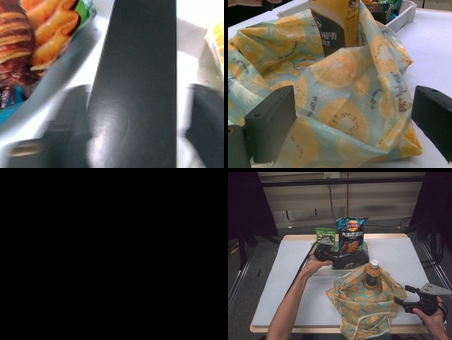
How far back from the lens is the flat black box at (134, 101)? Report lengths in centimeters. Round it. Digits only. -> 9
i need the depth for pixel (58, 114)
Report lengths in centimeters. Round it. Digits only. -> 8
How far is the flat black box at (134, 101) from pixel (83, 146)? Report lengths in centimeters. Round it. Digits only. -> 3
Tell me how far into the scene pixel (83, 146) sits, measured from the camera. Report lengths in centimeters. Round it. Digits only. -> 8
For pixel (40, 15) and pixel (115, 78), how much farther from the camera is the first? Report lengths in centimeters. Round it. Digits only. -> 6
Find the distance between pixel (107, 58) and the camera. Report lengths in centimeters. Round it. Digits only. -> 11
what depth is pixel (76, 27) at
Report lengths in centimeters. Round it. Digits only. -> 20
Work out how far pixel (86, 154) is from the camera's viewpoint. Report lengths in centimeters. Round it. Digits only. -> 8
